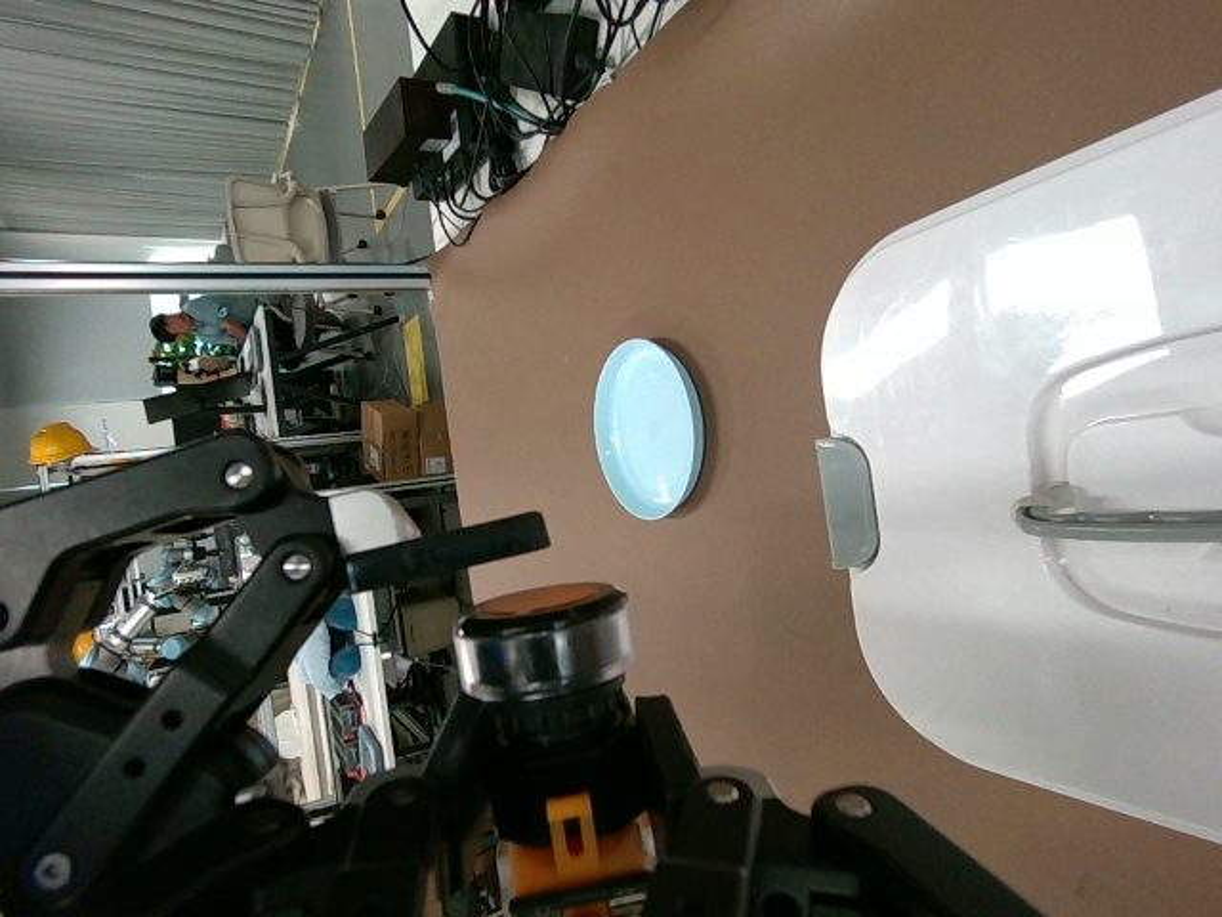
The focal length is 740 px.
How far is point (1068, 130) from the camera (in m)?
0.399
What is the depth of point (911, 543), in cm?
33.5
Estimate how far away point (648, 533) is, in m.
0.812
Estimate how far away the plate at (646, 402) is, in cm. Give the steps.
Actual span ≈ 18.3 cm
Edges: (649, 342), (649, 518)
Span in the image = 518 − 342 = 176 px
Distance = focal length × actual span ÷ span in the image = 740 × 18.3 ÷ 176 = 76.9 cm
